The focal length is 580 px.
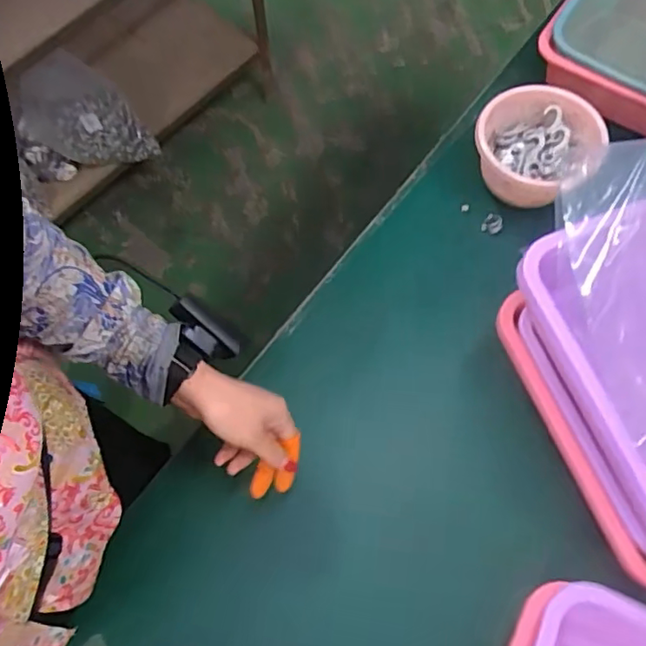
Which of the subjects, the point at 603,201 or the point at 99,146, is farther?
the point at 99,146

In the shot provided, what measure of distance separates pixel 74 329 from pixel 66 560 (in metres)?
0.176

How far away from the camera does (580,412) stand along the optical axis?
1.744 ft

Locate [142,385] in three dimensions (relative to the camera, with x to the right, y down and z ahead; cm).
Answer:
(-15.3, 5.3, 48.9)

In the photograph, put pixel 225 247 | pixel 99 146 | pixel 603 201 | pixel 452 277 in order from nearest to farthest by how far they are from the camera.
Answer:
pixel 603 201 < pixel 452 277 < pixel 99 146 < pixel 225 247

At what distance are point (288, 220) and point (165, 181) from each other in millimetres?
408

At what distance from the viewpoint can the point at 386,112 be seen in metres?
1.737

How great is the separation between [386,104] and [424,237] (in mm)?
1141

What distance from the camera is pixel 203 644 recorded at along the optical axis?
57.5 centimetres

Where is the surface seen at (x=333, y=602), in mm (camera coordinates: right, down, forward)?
(11, 292, 604)

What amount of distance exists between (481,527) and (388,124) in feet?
4.509

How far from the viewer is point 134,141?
1431 millimetres

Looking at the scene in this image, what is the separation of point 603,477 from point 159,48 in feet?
5.050

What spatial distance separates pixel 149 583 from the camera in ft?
2.015

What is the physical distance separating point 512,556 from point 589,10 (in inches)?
30.34

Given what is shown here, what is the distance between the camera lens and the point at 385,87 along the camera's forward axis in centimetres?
178.4

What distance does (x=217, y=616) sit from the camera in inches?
23.47

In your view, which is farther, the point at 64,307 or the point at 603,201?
the point at 603,201

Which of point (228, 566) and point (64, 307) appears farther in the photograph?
point (228, 566)

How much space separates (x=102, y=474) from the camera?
1.608ft

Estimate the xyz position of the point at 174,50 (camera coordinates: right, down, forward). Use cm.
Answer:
(-40.5, -74.5, 157.9)

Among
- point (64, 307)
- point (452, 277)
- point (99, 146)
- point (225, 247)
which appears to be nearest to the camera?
point (64, 307)

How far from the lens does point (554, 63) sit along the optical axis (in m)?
0.759
